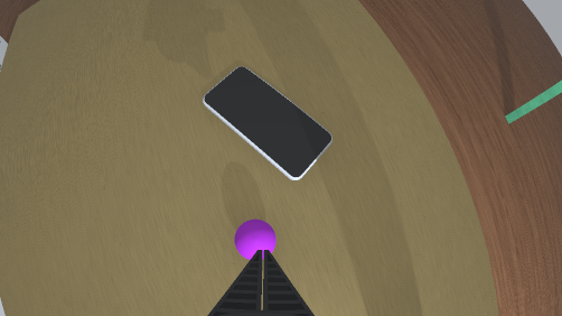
Tell me how to nudge the arm so it's aiming right at the phone located at column 269, row 121. Roughly is fine.

Right by 0.00 m; up by 0.06 m.

what's the forward distance to the ball located at column 254, row 238 from the fingertips along the gripper's axis
Roughly is fine.

0.05 m.

Which one's closer to my fingers, the spot at pixel column 286, row 136 or the spot at pixel column 102, row 115?

The spot at pixel column 286, row 136.

